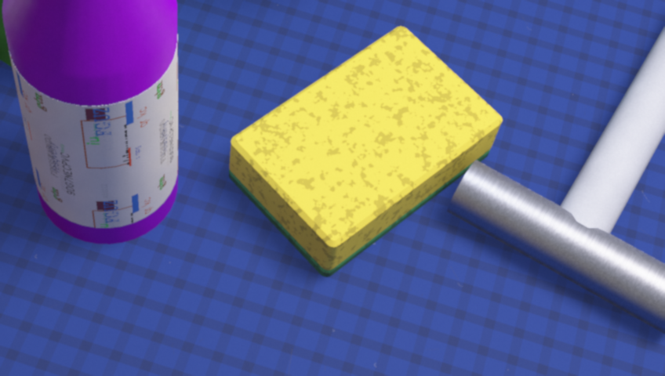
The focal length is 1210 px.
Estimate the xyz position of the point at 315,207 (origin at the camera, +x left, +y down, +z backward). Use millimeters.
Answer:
(7, 8, -511)

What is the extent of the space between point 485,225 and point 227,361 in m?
0.128

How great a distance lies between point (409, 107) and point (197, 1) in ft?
0.426

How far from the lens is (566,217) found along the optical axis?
1.735 ft

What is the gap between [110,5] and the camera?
40.8cm

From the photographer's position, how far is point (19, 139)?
0.549m

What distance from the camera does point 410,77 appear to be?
21.70 inches

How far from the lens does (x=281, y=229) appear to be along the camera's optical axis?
535 mm

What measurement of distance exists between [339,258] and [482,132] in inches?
3.42

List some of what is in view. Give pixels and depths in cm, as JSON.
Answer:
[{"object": "sponge", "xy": [362, 149], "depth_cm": 52.9}]

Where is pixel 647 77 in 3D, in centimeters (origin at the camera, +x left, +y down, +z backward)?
(-15.0, -5.3, -57.7)

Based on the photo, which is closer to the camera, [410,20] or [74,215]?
[74,215]

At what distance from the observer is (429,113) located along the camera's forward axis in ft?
1.779

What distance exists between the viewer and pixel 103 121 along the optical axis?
17.53 inches

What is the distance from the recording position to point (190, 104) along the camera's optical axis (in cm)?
56.9

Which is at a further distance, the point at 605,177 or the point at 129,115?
the point at 605,177

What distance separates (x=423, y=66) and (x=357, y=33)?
58 mm

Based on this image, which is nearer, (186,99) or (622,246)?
(622,246)
